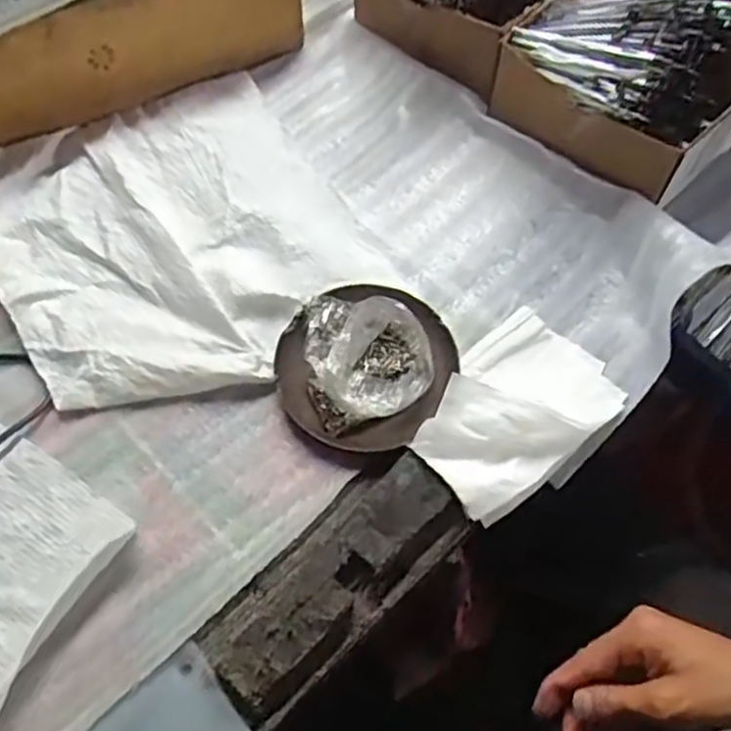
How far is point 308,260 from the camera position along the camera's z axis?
1.698 ft

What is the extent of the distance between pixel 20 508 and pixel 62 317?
0.435 feet

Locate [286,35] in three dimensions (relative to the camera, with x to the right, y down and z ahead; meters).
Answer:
(-0.066, -0.275, 0.599)

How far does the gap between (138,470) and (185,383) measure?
63 millimetres

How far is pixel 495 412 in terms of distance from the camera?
444mm

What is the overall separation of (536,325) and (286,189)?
20.9 cm

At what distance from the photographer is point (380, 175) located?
558 mm

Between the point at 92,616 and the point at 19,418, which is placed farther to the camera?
the point at 19,418

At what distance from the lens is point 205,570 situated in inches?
16.67

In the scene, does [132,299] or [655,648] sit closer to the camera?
[655,648]

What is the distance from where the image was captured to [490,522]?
43.7 centimetres

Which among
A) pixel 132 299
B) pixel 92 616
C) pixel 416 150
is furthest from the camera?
pixel 416 150

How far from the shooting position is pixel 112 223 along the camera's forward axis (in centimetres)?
51.9

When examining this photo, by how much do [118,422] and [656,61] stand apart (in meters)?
0.43

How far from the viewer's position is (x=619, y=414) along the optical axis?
1.549ft

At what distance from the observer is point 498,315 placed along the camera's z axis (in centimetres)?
50.9

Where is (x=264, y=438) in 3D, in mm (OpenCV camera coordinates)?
(-66, 47, 464)

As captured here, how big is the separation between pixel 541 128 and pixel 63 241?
36.4 cm

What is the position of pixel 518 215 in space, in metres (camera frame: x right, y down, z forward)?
(0.114, -0.112, 0.547)

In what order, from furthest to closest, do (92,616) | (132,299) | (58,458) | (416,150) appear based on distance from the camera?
(416,150), (132,299), (58,458), (92,616)

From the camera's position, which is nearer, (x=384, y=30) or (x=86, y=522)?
(x=86, y=522)

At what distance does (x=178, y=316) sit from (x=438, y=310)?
0.18 meters

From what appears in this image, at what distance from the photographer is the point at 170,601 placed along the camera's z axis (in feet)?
1.36
